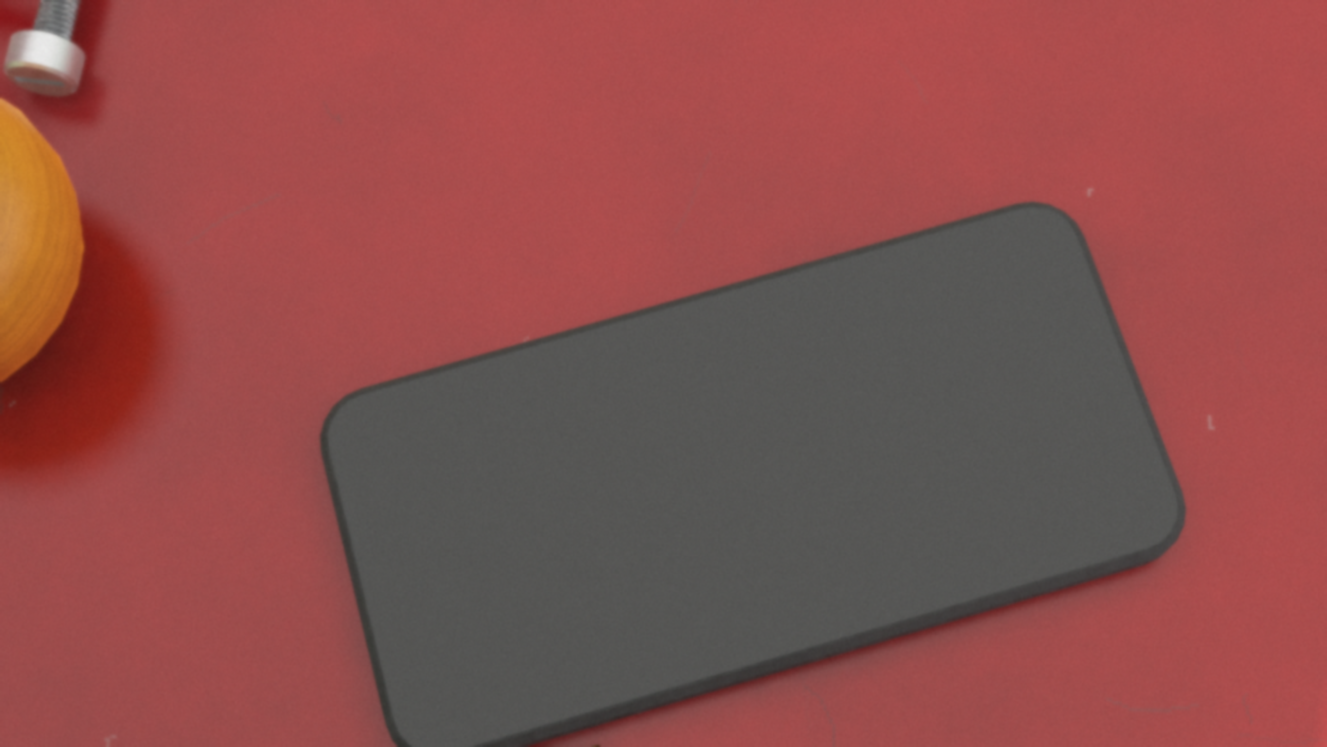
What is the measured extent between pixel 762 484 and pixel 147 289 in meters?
0.13

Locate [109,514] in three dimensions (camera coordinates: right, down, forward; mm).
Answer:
(-110, 28, 369)

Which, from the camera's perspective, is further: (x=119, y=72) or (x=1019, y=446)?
(x=119, y=72)

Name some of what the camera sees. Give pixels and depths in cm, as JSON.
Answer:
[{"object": "phone", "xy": [745, 481], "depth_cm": 35.8}]

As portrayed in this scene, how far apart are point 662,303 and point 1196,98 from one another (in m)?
0.12

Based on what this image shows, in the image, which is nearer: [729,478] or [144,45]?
[729,478]

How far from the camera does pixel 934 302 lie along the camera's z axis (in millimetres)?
367

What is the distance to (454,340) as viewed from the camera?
377mm

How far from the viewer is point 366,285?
1.251ft

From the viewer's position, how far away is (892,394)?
36.2 centimetres

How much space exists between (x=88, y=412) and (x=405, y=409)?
6.6 cm

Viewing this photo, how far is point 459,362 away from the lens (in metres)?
0.37

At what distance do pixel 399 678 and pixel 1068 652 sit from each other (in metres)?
0.13

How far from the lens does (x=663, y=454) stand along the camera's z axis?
0.36 metres

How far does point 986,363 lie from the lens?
363 millimetres

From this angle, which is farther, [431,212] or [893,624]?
[431,212]

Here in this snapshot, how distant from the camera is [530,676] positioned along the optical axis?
1.141 ft

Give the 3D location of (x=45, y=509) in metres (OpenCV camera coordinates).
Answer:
(-0.123, 0.027, 0.369)
